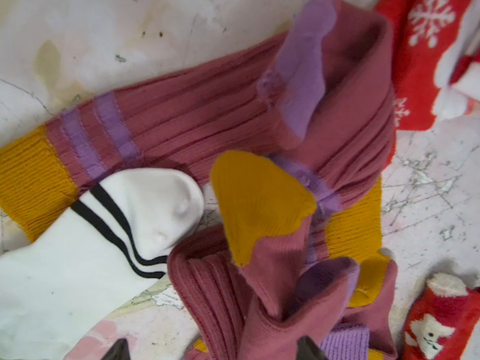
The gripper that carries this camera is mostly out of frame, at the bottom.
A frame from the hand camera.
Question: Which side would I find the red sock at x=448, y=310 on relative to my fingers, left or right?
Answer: The lateral correction needed for the red sock at x=448, y=310 is to the right.

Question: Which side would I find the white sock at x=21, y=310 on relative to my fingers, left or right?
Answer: The lateral correction needed for the white sock at x=21, y=310 is to the left.

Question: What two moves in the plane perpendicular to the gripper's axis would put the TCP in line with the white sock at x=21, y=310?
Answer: The sideways and vertical offset from the gripper's axis to the white sock at x=21, y=310 is 12.7 cm to the left and 5.1 cm down.

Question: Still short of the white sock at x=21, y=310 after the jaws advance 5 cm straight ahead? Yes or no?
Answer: Yes.

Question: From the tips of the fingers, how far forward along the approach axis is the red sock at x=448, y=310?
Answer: Counting only the direction the gripper points, the red sock at x=448, y=310 is ahead of the jaw tips by 9.9 cm.

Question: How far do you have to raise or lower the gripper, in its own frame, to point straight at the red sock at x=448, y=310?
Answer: The up/down offset of the red sock at x=448, y=310 from the tool axis, in the gripper's own frame, is 8.9 cm down.

